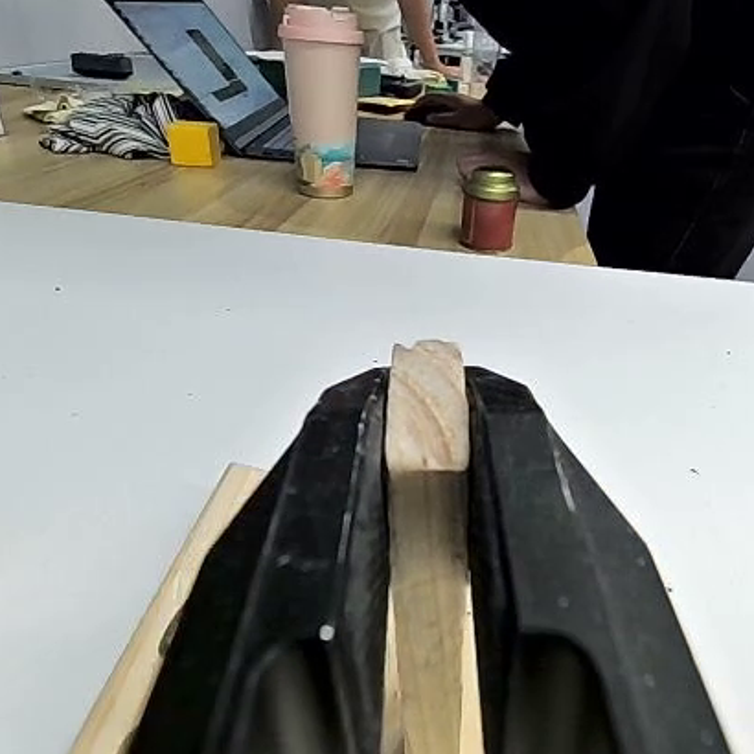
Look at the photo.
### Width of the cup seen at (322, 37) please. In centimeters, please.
Approximately 6.9 cm.

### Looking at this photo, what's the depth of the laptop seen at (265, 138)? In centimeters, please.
It's roughly 78.9 cm from the lens.

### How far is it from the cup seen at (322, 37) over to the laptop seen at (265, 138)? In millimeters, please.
About 270 mm apart.

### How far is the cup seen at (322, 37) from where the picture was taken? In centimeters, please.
Maybe 54.8 cm.

